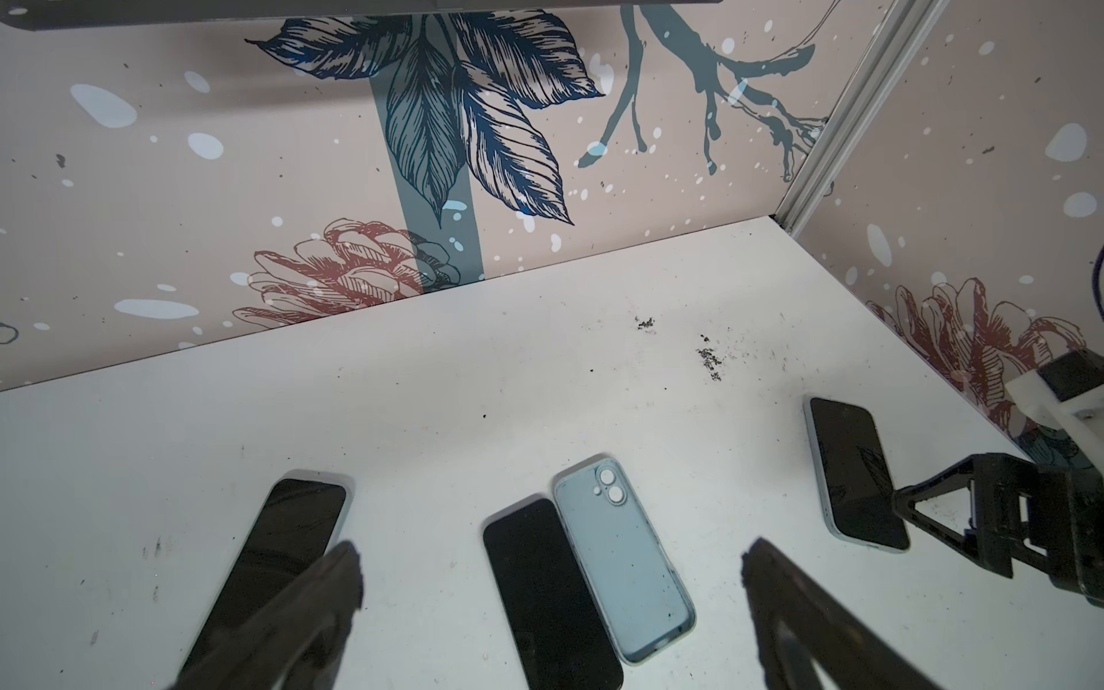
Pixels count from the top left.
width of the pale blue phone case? 3.0 inches
